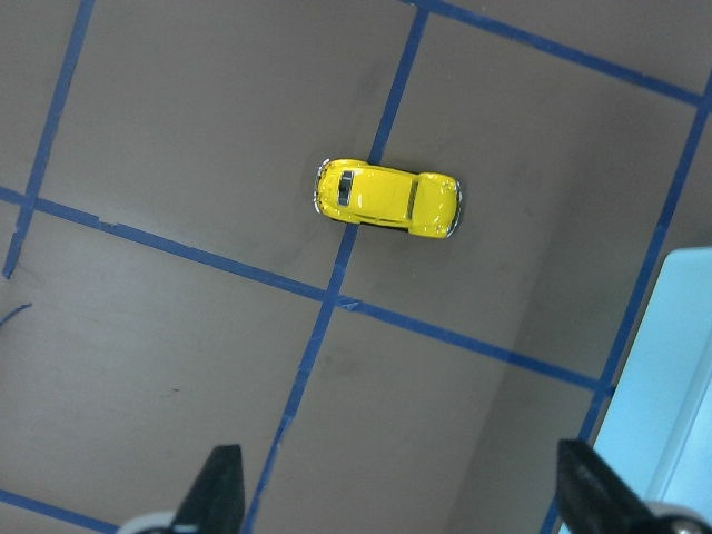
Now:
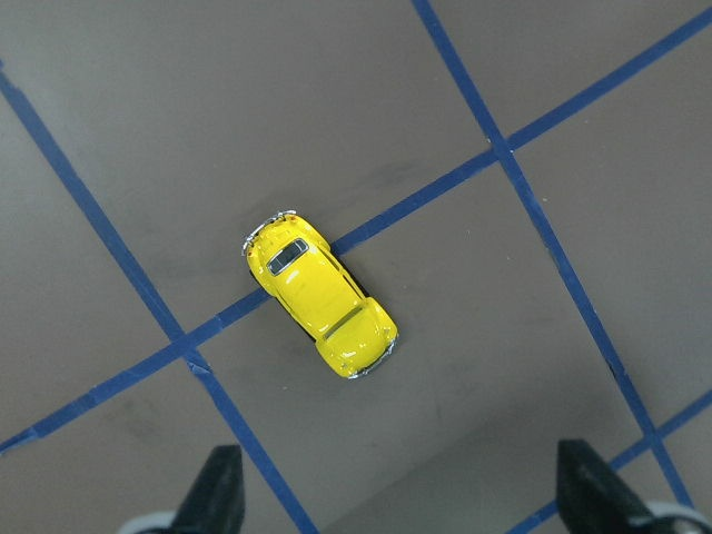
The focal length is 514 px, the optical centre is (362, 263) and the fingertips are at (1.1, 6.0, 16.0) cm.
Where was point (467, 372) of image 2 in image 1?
[526, 169]
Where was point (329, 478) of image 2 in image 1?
[490, 311]
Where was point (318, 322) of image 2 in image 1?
[397, 212]
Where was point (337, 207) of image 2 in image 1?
[352, 133]
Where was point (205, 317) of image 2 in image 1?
[329, 270]
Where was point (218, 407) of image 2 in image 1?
[382, 320]
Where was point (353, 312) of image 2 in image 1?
[413, 187]
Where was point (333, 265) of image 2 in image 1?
[378, 170]
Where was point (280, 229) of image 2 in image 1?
[328, 177]
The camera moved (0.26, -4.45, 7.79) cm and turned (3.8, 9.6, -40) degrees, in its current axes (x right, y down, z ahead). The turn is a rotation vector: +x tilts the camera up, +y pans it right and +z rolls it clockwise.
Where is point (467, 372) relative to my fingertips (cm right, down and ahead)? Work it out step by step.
Match in image 1: (526, 169)
Lens distortion: small
Without the rotation = (526, 169) rotated by (-3.8, -9.6, 40) degrees = (451, 298)
Disparity in y = 298 − 372 = -74 px
Pixels from centre = 298 − 263 = 35 px
Depth = (focal length × move down − pixels from centre × move ahead) / disparity = (514 × (-4.45) − 35 × 7.79) / (-74) = (-2287.3 − 272.65) / (-74) = -2559.95 / (-74) = 34.6 cm
Right of the camera = (x − centre x) × depth / focal length = (467 − 362) × 34.6 / 514 = 7.1 cm
Down from the camera = (y − centre y) × depth / focal length = (372 − 263) × 34.6 / 514 = 7.3 cm
Offset = (right, down, depth) − fingertips = (7.1, 7.3, 34.6) − (1.1, 6.0, 16.0) = (6.0, 1.3, 18.6) cm
Would the fingertips close on that exact spot? no
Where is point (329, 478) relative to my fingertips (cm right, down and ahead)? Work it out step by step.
Match in image 1: (490, 311)
Lens distortion: small
Without the rotation = (490, 311) rotated by (-3.8, -9.6, 40) degrees = (338, 384)
Disparity in y = 384 − 478 = -94 px
Pixels from centre = 384 − 263 = 121 px
Depth = (focal length × move down − pixels from centre × move ahead) / disparity = (514 × (-4.45) − 121 × 7.79) / (-94) = (-2287.3 − 942.59) / (-94) = -3229.89 / (-94) = 34.4 cm
Right of the camera = (x − centre x) × depth / focal length = (329 − 362) × 34.4 / 514 = -2.2 cm
Down from the camera = (y − centre y) × depth / focal length = (478 − 263) × 34.4 / 514 = 14.4 cm
Offset = (right, down, depth) − fingertips = (-2.2, 14.4, 34.4) − (1.1, 6.0, 16.0) = (-3.3, 8.4, 18.4) cm
Would the fingertips close on that exact spot? no
